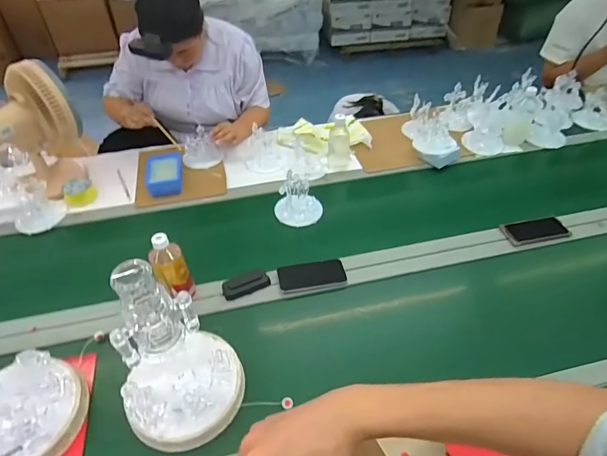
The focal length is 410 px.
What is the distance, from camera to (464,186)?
4.622 ft

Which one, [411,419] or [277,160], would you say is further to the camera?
[277,160]

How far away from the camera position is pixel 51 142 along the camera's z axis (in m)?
1.15

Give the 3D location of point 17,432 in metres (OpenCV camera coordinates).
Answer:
(-0.442, 0.315, 0.632)

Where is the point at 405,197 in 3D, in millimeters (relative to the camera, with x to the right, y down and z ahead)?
(353, -107, 1424)

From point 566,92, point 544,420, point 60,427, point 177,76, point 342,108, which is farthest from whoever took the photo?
point 342,108

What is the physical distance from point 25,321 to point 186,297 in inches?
17.90

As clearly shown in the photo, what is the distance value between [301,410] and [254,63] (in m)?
1.29

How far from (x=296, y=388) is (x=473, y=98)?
119.8 centimetres

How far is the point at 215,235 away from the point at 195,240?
0.267ft

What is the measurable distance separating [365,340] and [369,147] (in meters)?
0.69

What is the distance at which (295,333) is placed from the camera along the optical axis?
91.0cm

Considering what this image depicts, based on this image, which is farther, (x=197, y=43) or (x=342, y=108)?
(x=342, y=108)

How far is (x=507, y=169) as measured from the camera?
1427mm

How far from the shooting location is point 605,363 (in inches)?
35.45

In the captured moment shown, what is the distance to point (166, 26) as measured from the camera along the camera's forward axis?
3.617ft

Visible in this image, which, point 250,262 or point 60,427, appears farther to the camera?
point 250,262

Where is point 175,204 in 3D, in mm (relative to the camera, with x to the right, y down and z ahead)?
(-377, -68, 1208)

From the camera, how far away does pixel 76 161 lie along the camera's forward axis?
1.33 meters

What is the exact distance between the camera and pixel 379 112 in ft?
6.39

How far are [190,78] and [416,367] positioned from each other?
1.12 metres

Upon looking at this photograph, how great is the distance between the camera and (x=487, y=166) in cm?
140.1

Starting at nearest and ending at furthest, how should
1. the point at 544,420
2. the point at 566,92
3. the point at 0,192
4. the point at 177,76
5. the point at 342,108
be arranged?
the point at 544,420 < the point at 0,192 < the point at 177,76 < the point at 566,92 < the point at 342,108
